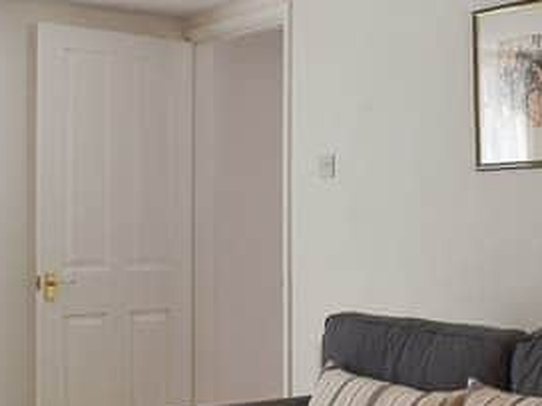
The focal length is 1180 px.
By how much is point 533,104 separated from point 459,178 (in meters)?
0.44

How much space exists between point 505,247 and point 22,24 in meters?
2.55

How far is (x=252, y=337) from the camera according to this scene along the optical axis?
5.99m

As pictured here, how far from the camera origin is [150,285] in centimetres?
564

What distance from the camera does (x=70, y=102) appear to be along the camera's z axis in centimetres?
541

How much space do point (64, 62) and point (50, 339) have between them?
1.25 metres

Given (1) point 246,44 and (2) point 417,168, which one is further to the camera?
(1) point 246,44

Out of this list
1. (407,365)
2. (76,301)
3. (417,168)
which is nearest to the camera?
(407,365)

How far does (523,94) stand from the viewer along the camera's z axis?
3.99 metres

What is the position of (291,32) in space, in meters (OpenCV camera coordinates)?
(0.09, -0.73, 5.13)

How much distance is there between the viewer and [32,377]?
5417 millimetres

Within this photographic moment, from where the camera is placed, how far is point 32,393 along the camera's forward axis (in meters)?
5.41

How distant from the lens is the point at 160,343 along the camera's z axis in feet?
18.6

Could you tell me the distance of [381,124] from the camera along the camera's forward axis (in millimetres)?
4620

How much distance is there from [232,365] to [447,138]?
2.07 metres

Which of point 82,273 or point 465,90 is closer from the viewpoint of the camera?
point 465,90

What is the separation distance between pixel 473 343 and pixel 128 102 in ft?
8.49

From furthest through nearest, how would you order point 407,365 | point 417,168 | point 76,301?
point 76,301, point 417,168, point 407,365

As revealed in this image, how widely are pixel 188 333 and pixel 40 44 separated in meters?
1.55

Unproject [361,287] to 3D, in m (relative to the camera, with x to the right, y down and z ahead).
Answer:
(0.36, 0.34, 4.70)

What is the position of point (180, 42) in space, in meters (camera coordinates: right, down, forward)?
(-0.44, -0.78, 5.78)

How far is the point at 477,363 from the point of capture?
348 centimetres

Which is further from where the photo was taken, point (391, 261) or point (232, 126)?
point (232, 126)
